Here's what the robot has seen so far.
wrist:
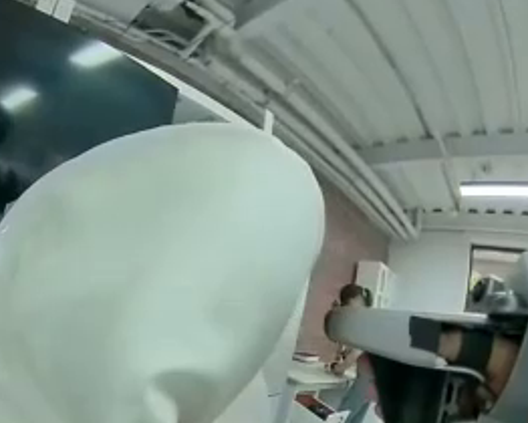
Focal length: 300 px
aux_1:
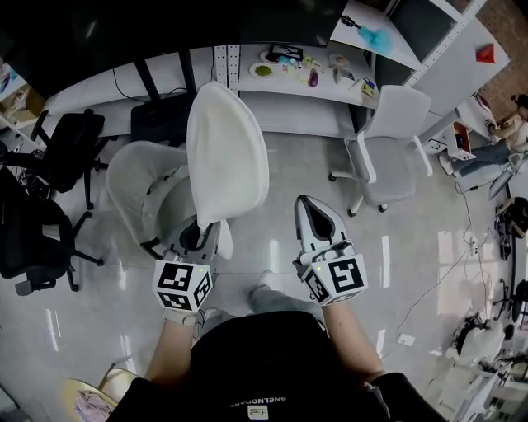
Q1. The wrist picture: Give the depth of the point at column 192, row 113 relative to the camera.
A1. Around 4.1 ft.

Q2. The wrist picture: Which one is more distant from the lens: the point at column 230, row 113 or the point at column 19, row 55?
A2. The point at column 230, row 113.

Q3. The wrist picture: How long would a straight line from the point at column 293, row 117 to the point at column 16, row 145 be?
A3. Around 6.6 ft.

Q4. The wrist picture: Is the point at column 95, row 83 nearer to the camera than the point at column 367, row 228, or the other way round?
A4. The point at column 95, row 83.

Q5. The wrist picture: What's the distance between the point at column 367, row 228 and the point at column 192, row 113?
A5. Around 10.4 ft.

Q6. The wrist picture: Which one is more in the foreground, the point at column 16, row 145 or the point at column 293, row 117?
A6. The point at column 16, row 145.

